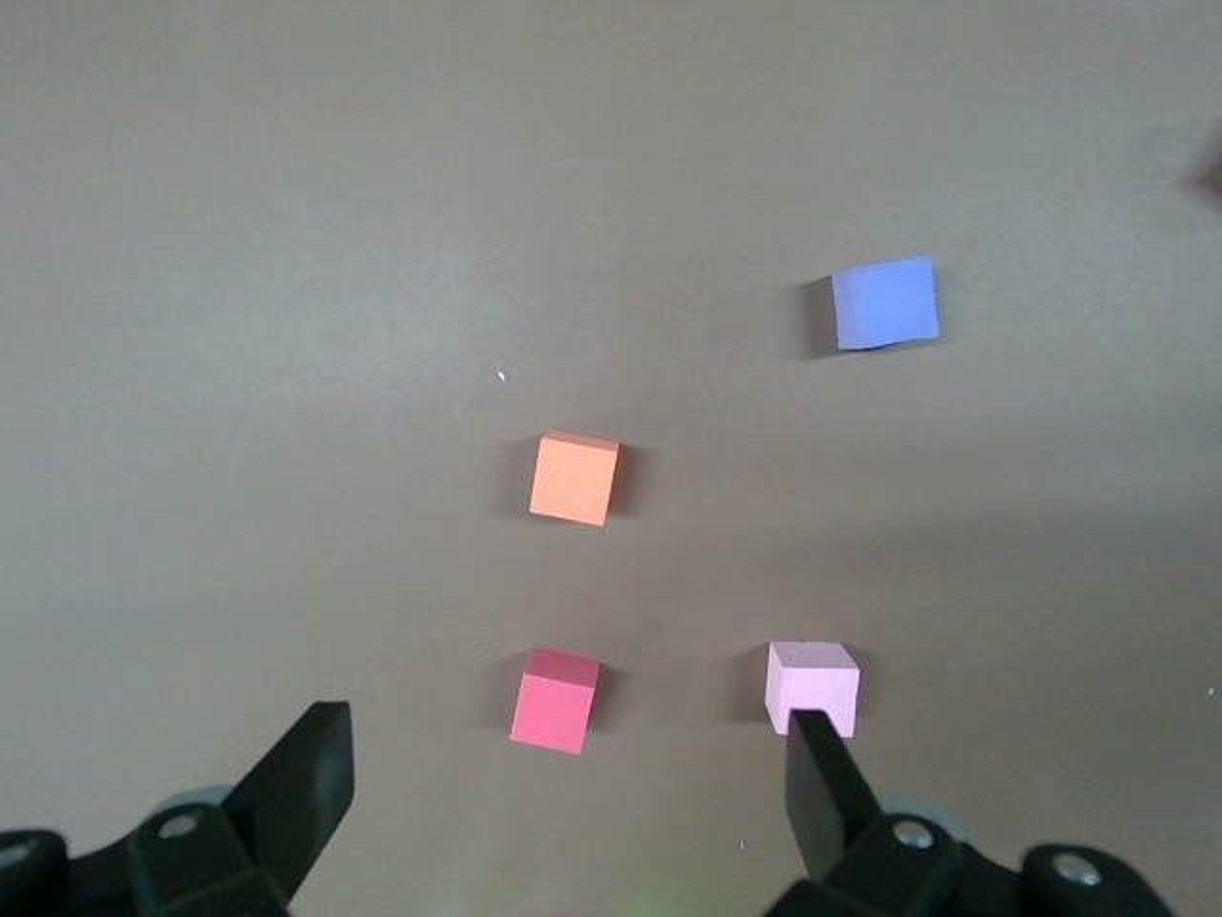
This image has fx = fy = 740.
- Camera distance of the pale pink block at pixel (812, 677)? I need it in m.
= 0.593
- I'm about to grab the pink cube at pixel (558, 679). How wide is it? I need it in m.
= 0.060
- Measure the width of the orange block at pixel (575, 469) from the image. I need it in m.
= 0.057
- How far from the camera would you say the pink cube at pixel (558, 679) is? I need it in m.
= 0.611
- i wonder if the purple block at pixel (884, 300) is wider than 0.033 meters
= Yes
